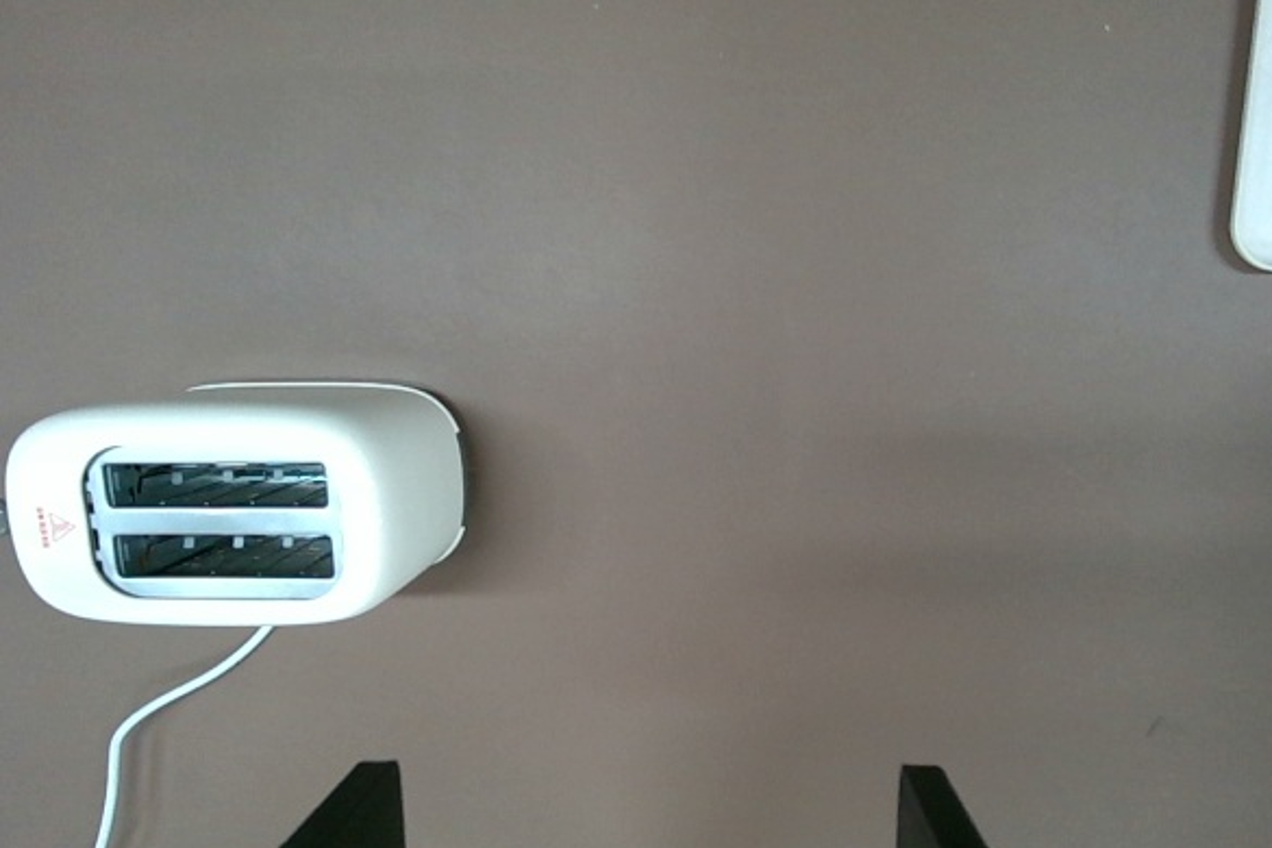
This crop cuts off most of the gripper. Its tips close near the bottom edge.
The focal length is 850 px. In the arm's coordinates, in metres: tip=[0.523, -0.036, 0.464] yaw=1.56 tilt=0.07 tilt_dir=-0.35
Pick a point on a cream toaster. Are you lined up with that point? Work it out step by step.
Cream toaster: pixel (240, 507)
Going straight down, the gripper lands at: (703, 484)
Gap right in the picture ≈ -0.274 m
Gap up in the picture ≈ 0.008 m, ignoring height (the point only appears below the landing spot because of the viewpoint)
Picture right, in the arm's axes = (cos(yaw), sin(yaw)) = (cos(1.56), sin(1.56)) = (0.011, 1.000)
Picture up, in the arm's axes = (-sin(yaw), cos(yaw)) = (-1.000, 0.011)
Move = gap right * picture right + gap up * picture up = -0.274 * (0.011, 1.000) + 0.008 * (-1.000, 0.011) = (-0.011, -0.274) m
Goal = tip + move = (0.523, -0.036) + (-0.011, -0.274) = (0.512, -0.310) m
Length of the move = sqrt((-0.011)^2 + (-0.274)^2) = 0.274 m
Lined up (within 0.02 m)? 0.274 >= 0.02, so no
